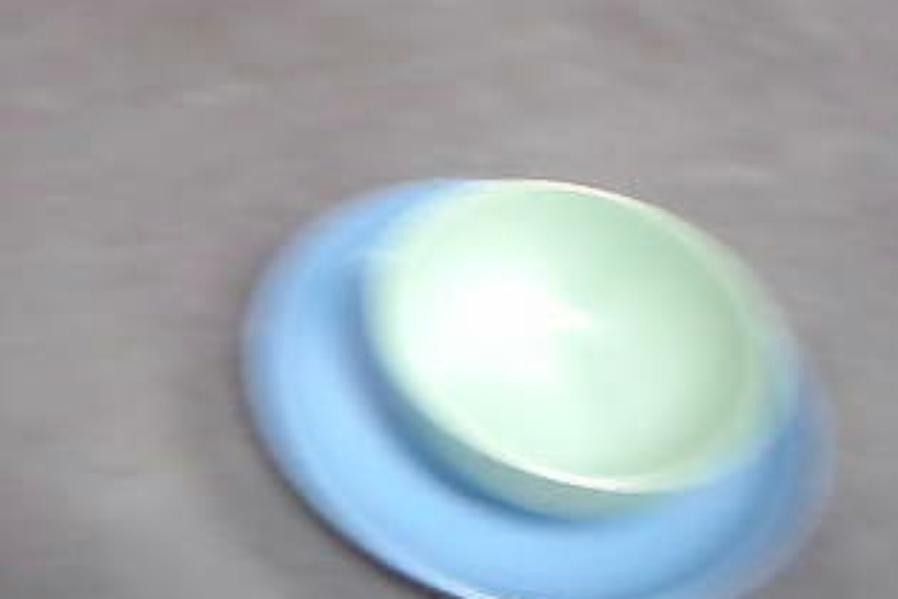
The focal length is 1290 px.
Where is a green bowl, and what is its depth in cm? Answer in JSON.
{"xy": [577, 352], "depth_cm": 49.3}
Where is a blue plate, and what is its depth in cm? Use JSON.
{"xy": [665, 560], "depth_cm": 44.2}
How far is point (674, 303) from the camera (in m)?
0.480
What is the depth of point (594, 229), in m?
0.486
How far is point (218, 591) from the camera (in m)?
0.424
